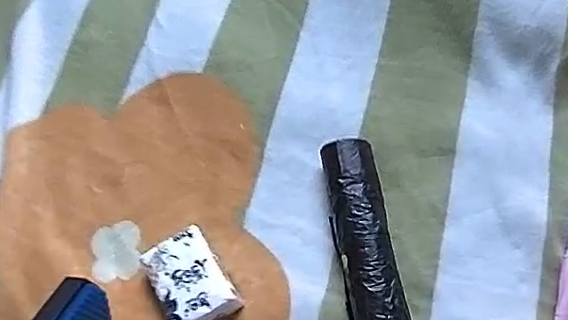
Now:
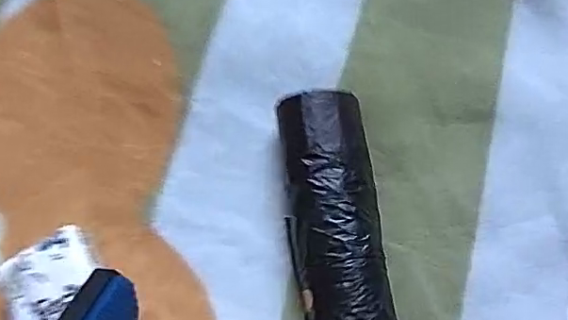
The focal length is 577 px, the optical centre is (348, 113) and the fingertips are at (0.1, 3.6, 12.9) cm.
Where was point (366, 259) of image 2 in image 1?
[379, 234]
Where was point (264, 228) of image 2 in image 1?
[316, 224]
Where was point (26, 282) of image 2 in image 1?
[166, 260]
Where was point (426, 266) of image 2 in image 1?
[415, 243]
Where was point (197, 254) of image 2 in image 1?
[273, 242]
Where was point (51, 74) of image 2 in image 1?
[166, 134]
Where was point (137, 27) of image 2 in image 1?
[226, 104]
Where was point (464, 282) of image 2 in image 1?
[439, 252]
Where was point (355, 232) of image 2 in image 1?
[371, 219]
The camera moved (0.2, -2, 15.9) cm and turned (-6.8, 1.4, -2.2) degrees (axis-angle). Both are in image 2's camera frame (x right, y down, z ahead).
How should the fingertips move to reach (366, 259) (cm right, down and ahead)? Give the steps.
Match in image 1: (379, 234)
Lens distortion: small
Corrected for the turn = (379, 234) rotated by (6.8, -1.4, 2.2) degrees = (361, 165)
Disparity in y = 165 - 259 = -94 px
Pixels from centre = 165 - 113 = 52 px
Depth = (focal length * move down - pixels from centre * move ahead) / disparity = (577 * (-2) - 52 * 15.9) / (-94) = (-1154 - 826.8) / (-94) = -1980.8 / (-94) = 21.1 cm
Right of the camera ≈ 0.7 cm
Down from the camera ≈ 5.5 cm
From the fingertips = (right, down, depth) - fingertips = (0.7, 5.5, 21.1) - (0.1, 3.6, 12.9) = (0.6, 1.9, 8.2) cm
If I closed now, would that point be between the fingertips? no
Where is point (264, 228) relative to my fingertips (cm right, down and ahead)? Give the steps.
Match in image 1: (316, 224)
Lens distortion: small
Corrected for the turn = (316, 224) rotated by (6.8, -1.4, 2.2) degrees = (300, 153)
Disparity in y = 153 - 228 = -75 px
Pixels from centre = 153 - 113 = 40 px
Depth = (focal length * move down - pixels from centre * move ahead) / disparity = (577 * (-2) - 40 * 15.9) / (-75) = (-1154 - 636) / (-75) = -1790 / (-75) = 23.9 cm
Right of the camera ≈ -3.6 cm
Down from the camera ≈ 4.9 cm
From the fingertips = (right, down, depth) - fingertips = (-3.6, 4.9, 23.9) - (0.1, 3.6, 12.9) = (-3.7, 1.3, 11.0) cm
If I closed now, would that point be between the fingertips? no
